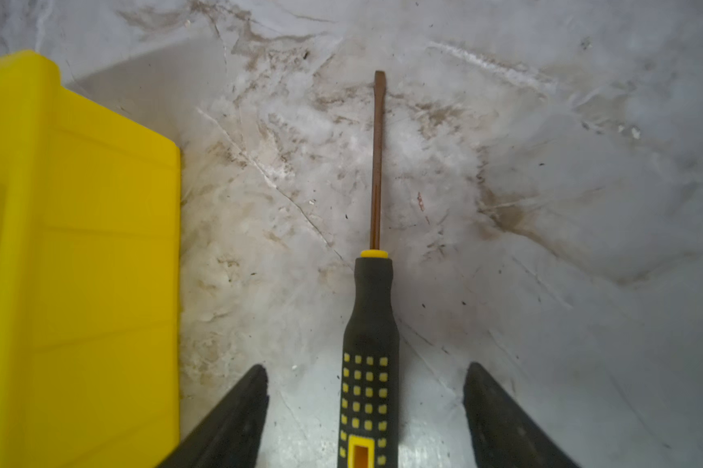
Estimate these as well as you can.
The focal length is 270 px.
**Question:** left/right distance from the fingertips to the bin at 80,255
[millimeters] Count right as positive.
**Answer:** -127

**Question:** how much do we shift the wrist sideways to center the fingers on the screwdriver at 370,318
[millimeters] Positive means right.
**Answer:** +3

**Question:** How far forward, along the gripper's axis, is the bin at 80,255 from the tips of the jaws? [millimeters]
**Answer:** 43

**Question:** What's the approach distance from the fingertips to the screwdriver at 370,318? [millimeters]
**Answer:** 28

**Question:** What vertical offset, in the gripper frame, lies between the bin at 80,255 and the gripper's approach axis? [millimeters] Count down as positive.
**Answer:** -20

